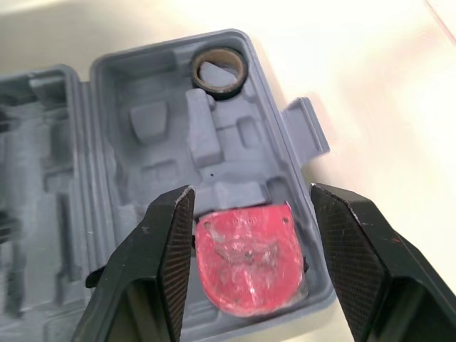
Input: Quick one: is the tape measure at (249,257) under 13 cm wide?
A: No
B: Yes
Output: B
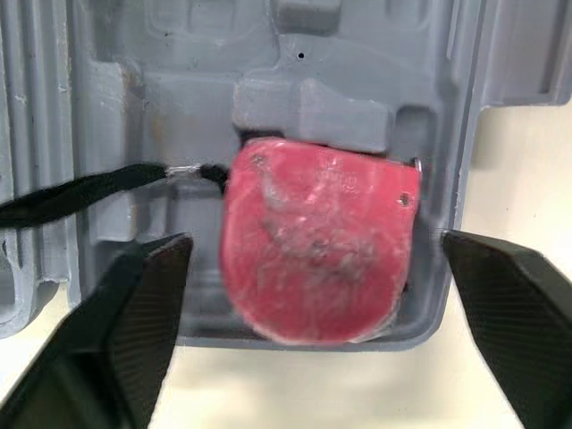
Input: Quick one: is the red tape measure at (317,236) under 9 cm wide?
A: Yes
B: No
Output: A
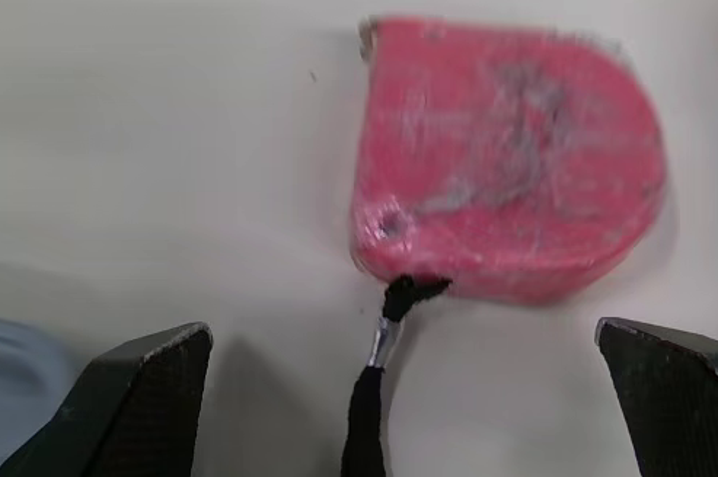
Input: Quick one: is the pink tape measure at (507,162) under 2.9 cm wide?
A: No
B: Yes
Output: A
